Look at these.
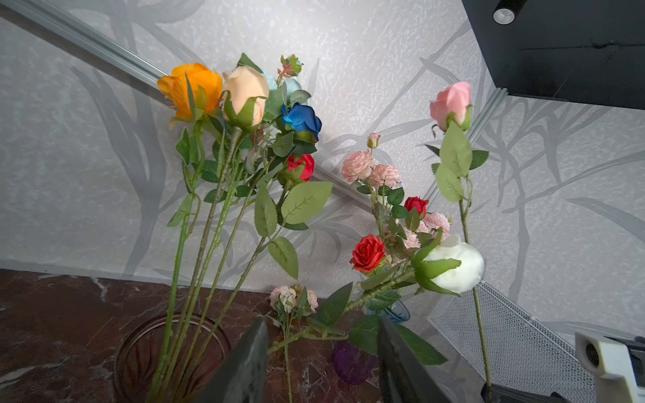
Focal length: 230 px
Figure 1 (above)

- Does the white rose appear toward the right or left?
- right
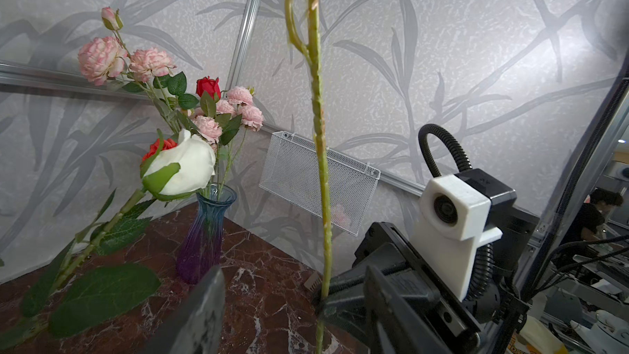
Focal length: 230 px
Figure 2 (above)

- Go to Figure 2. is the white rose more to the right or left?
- left
